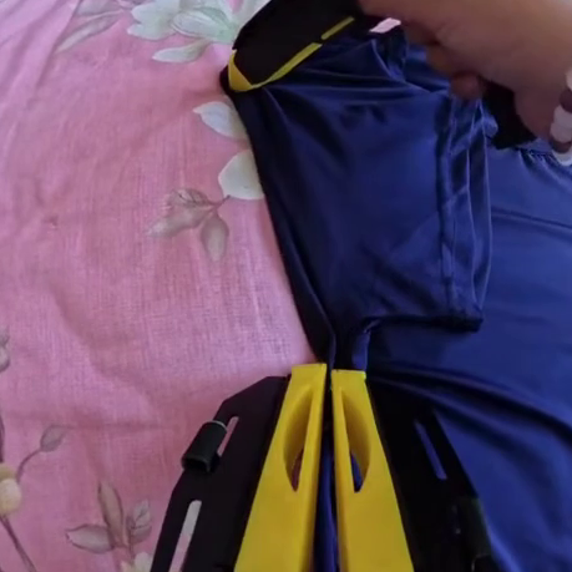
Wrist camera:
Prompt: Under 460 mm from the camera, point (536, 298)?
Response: yes

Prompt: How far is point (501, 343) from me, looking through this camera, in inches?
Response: It's 7.0 in away.

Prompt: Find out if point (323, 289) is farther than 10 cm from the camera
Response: yes

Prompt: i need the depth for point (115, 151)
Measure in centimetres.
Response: About 19.3 cm from the camera.

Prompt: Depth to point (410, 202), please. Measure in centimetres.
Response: 20.0 cm or so.

